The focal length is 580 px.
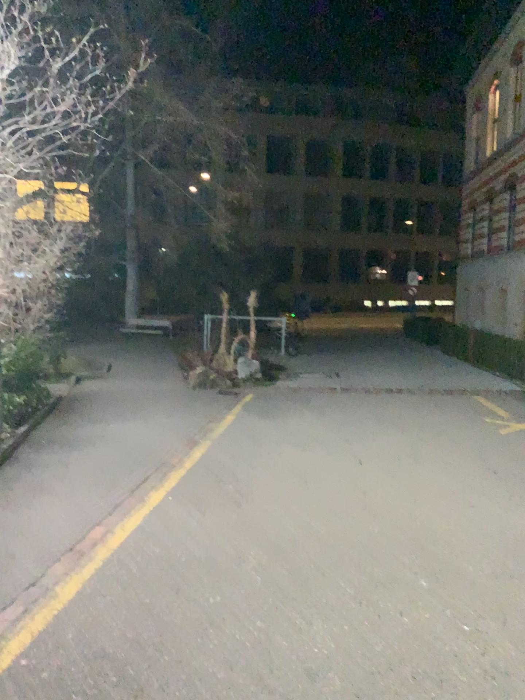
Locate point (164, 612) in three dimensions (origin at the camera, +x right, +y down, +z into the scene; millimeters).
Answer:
(-507, 1406, 3031)

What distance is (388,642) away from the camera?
2.74 meters

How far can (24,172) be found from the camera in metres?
4.50

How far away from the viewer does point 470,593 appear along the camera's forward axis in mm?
3195

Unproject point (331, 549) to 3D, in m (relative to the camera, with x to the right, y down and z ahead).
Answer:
(0.45, 1.35, 3.79)

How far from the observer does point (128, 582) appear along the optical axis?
3.36 m

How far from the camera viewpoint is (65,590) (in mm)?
3273

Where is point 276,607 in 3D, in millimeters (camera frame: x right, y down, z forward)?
(78, 1394, 3066)

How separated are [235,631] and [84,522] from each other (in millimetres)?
1831

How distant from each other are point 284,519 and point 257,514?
0.24 m

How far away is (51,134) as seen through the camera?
4.34 meters

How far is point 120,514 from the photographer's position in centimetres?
443

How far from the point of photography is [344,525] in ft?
13.8

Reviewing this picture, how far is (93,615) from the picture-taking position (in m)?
3.01

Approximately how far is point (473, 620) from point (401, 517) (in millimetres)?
1446
